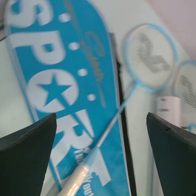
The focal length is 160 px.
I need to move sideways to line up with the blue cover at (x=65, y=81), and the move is 8.2 cm left.
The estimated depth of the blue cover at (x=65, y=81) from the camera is 35.4 cm.
